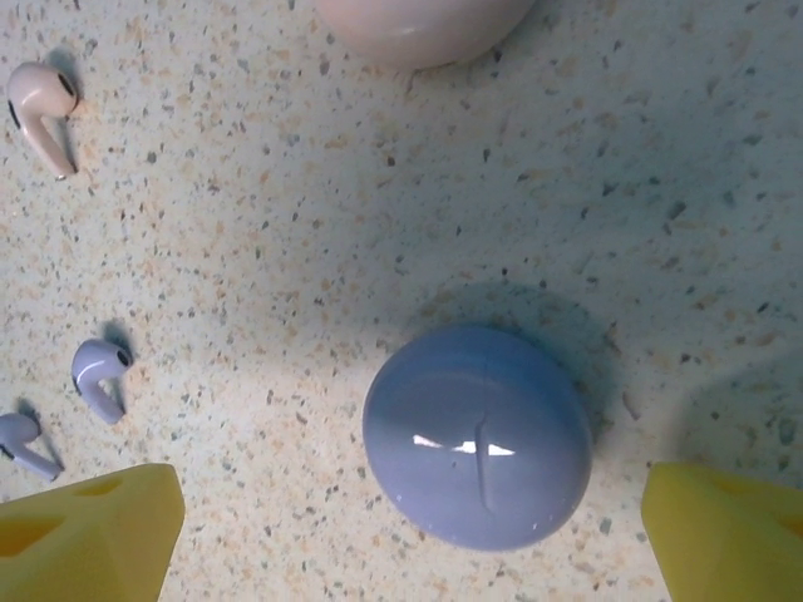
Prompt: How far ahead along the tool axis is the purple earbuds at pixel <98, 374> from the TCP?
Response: 6.4 centimeters

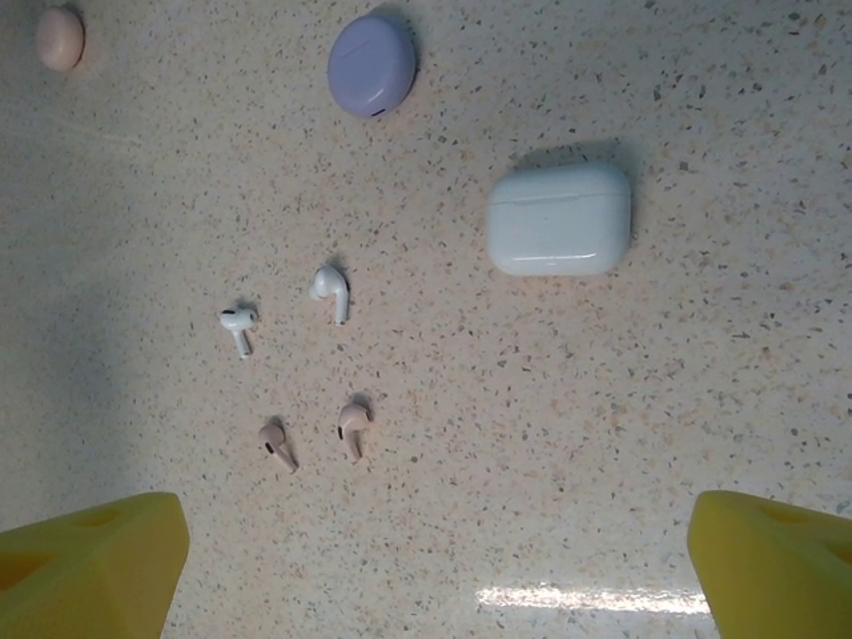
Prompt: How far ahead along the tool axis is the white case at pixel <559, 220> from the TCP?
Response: 13.5 centimeters

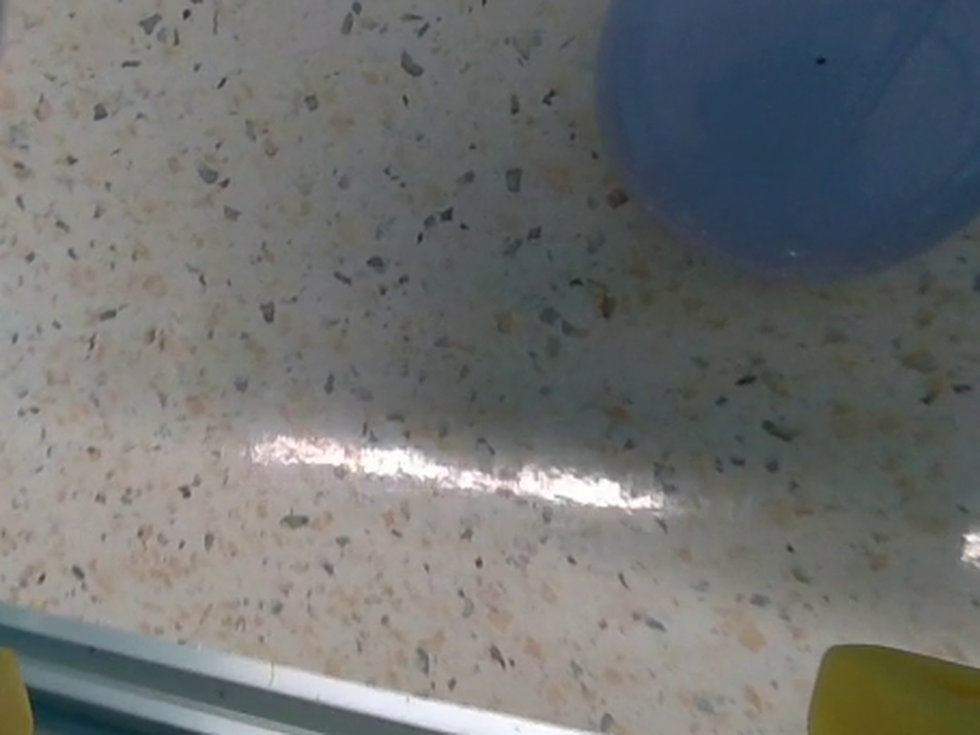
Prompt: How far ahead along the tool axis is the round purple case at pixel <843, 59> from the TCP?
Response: 2.8 centimeters

